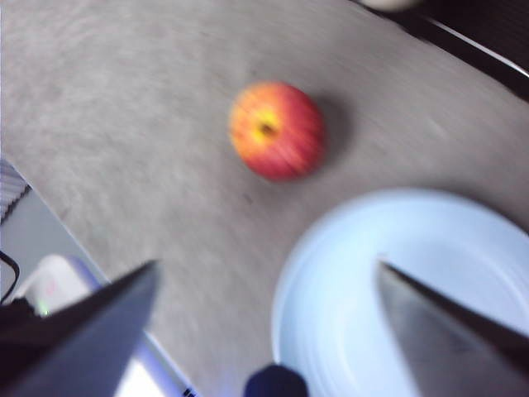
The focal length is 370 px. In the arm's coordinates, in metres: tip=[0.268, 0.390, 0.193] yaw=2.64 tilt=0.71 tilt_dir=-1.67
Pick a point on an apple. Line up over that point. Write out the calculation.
Apple: at (278, 129)
Spot straight below the gripper: (338, 287)
Gap right in the image ~ -0.033 m
Gap up in the image ~ 0.115 m
Image right, in the arm's axes = (cos(yaw), sin(yaw)) = (cos(2.64), sin(2.64)) = (-0.877, 0.481)
Image up, in the arm's axes = (-sin(yaw), cos(yaw)) = (-0.481, -0.877)
Move = gap right * image right + gap up * image up = -0.033 * (-0.877, 0.481) + 0.115 * (-0.481, -0.877) = (-0.026, -0.117) m
New position = tip + move = (0.268, 0.390) + (-0.026, -0.117) = (0.242, 0.273) m
Length of the move = sqrt((-0.026)**2 + (-0.117)**2) = 0.120 m
Lined up already (within 0.02 m)? 0.120 >= 0.02, so no
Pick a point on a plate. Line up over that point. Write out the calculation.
Plate: at (438, 244)
Spot straight below the gripper: (338, 287)
Gap right in the image ~ 0.074 m
Gap up in the image ~ 0.030 m
Image right, in the arm's axes = (cos(yaw), sin(yaw)) = (cos(2.64), sin(2.64)) = (-0.877, 0.481)
Image up, in the arm's axes = (-sin(yaw), cos(yaw)) = (-0.481, -0.877)
Move = gap right * image right + gap up * image up = 0.074 * (-0.877, 0.481) + 0.030 * (-0.481, -0.877) = (-0.079, 0.009) m
New position = tip + move = (0.268, 0.390) + (-0.079, 0.009) = (0.189, 0.399) m
Length of the move = sqrt((-0.079)**2 + 0.009**2) = 0.080 m
Lined up already (within 0.02 m)? 0.080 >= 0.02, so no
